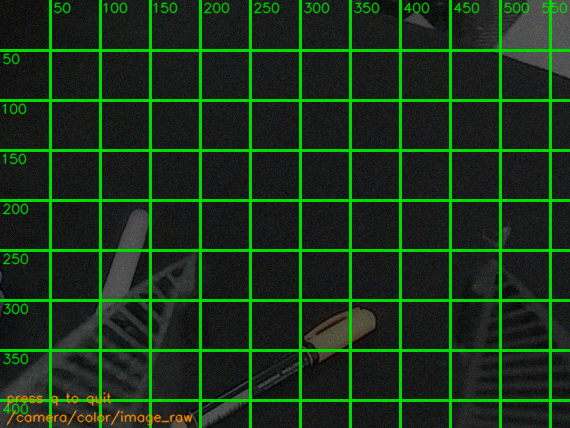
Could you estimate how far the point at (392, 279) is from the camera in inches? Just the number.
14.3
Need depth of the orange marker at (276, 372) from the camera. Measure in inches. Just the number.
12.8
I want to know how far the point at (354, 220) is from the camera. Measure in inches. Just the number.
14.7
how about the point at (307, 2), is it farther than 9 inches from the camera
yes
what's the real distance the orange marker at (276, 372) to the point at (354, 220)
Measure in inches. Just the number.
4.0
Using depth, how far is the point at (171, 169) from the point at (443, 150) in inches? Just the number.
7.1
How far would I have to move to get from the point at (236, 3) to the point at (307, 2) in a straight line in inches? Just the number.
2.2
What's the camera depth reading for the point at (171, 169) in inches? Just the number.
13.9
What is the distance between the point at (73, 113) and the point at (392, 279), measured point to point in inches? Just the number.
8.2
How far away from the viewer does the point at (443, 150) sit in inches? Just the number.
16.3
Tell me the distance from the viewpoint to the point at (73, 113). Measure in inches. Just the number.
13.9
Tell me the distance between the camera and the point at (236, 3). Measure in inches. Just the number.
16.8
